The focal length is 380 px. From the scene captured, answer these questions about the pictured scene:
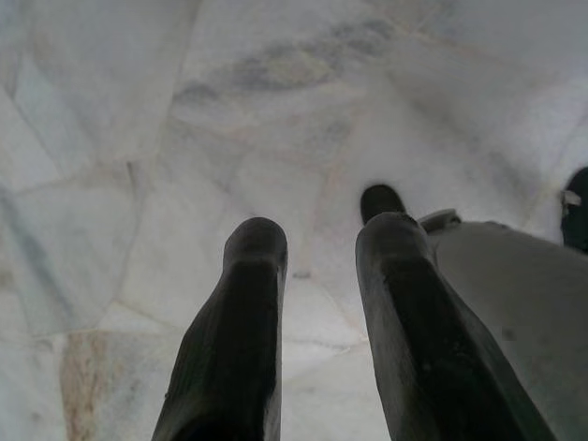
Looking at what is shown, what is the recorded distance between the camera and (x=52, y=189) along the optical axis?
0.719 m

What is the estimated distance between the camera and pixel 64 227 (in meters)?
0.724

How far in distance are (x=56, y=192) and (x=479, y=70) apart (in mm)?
752

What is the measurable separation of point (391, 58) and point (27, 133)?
0.671 m

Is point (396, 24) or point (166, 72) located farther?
point (166, 72)

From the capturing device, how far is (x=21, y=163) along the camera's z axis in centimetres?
73.0

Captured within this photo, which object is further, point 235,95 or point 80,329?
point 80,329

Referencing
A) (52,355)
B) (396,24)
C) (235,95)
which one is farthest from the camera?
(52,355)

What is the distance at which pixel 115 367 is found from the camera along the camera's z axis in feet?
2.427

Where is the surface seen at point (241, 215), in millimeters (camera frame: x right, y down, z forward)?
(-88, -8, 640)

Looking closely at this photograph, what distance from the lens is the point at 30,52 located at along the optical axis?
696 millimetres

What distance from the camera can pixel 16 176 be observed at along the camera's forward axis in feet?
2.418

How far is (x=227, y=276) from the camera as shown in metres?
0.077

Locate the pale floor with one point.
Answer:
(133, 109)

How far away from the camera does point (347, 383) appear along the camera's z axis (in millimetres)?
645

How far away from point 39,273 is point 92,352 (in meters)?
0.188

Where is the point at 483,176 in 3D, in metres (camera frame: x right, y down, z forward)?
(0.278, -0.065, 0.557)

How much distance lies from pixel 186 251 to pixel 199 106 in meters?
0.248
